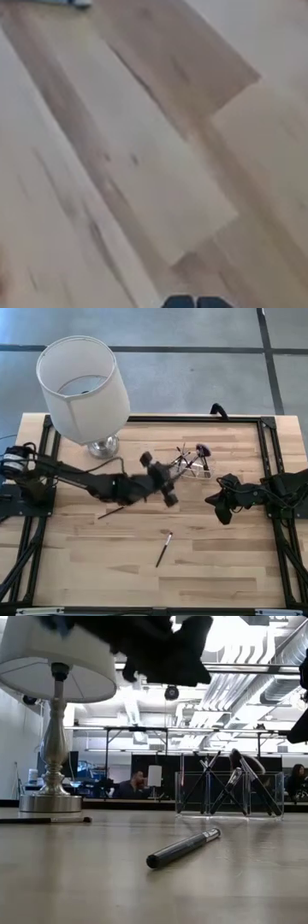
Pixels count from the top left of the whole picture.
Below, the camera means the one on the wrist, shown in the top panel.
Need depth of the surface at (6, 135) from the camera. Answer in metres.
Roughly 0.326 m
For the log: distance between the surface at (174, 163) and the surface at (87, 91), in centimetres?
Roughly 7.4 cm
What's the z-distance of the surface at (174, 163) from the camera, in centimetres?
Roughly 26.6 cm
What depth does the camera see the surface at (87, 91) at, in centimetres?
Roughly 31.5 cm
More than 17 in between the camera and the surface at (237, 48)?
No
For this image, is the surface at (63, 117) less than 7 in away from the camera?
No
